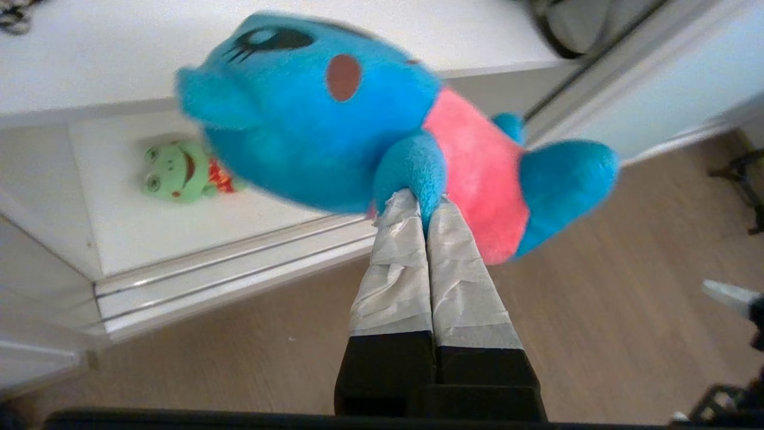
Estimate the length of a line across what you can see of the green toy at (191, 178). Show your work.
Real size ≈ 11.5 cm
Opposite edges: (184, 140), (196, 199)
Size in the image = √((196 - 184)² + (199 - 140)²) = 60 px
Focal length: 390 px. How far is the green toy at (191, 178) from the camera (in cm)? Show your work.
Depth = focal length × real size / size in the image = 390 × 11.5 / 60 = 74.8 cm
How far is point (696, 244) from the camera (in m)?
1.450
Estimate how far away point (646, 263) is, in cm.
131.0
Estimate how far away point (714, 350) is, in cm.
125.6
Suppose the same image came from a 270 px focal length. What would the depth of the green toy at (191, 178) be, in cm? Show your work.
Depth = focal length × real size / size in the image = 270 × 11.5 / 60 = 51.8 cm
